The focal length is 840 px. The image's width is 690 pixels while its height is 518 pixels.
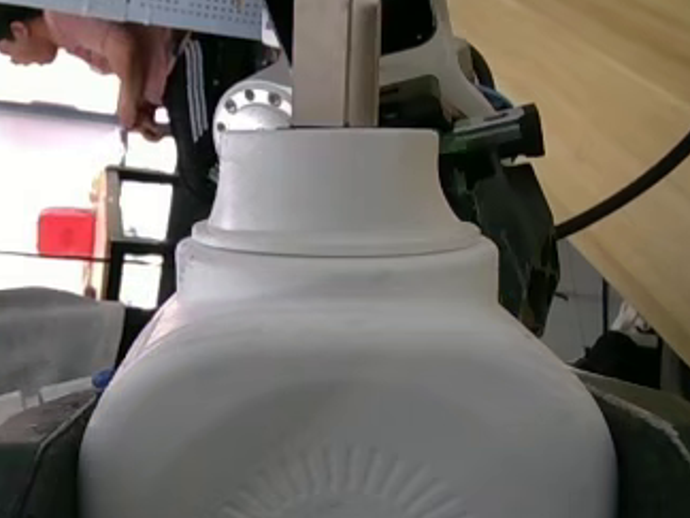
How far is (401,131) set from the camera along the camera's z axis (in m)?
0.087

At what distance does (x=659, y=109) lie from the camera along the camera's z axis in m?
0.446

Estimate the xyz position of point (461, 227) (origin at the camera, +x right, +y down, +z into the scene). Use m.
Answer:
(0.012, -0.003, 0.093)

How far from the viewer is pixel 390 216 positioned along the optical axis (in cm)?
8.7

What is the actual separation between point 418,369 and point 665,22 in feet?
1.390

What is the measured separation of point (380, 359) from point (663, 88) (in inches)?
16.11

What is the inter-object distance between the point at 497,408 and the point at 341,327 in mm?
17

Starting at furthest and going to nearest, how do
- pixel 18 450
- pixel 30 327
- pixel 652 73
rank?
pixel 30 327
pixel 652 73
pixel 18 450

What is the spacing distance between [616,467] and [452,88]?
0.550ft

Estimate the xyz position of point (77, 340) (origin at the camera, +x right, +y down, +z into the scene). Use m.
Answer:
(-0.270, 0.082, 0.820)

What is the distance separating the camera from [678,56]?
436 millimetres

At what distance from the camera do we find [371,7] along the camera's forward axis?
97mm

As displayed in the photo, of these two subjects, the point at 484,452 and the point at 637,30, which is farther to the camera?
the point at 637,30

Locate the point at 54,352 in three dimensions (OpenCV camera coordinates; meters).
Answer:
(-0.292, 0.094, 0.810)

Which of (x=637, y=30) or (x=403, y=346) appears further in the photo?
(x=637, y=30)

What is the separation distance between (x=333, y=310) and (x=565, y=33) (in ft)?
1.642

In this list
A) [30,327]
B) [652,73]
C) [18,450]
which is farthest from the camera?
[30,327]

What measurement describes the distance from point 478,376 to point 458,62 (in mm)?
176

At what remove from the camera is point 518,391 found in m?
0.081

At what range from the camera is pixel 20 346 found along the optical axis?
80.8 centimetres

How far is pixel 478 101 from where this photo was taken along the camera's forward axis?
24.4 centimetres

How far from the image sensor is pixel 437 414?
81 mm
